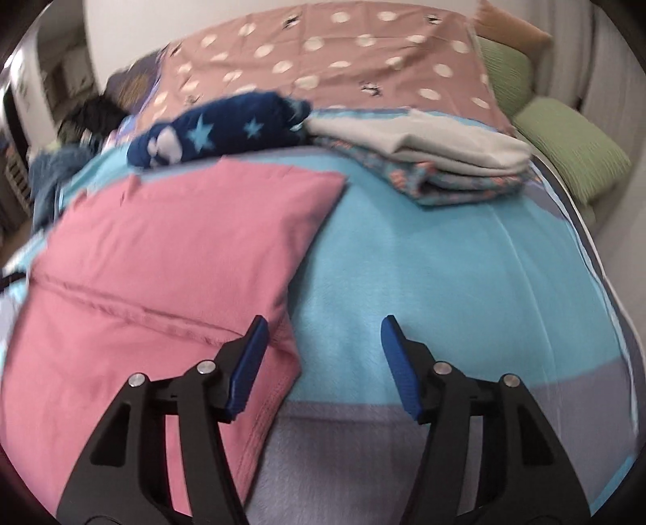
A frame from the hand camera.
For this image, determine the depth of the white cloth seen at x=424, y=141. 166 millimeters.
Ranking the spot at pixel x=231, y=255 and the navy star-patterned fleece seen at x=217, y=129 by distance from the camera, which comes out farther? The navy star-patterned fleece seen at x=217, y=129.
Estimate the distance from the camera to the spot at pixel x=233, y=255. 162 millimeters.
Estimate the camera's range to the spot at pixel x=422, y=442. 91 millimeters.
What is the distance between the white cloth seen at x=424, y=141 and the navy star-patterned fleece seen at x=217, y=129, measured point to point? 287 millimeters.
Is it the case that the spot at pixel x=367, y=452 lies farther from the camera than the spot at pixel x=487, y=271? Nope.
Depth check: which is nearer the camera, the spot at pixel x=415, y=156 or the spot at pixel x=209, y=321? The spot at pixel x=209, y=321.
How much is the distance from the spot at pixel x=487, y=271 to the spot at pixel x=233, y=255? 186 millimeters.
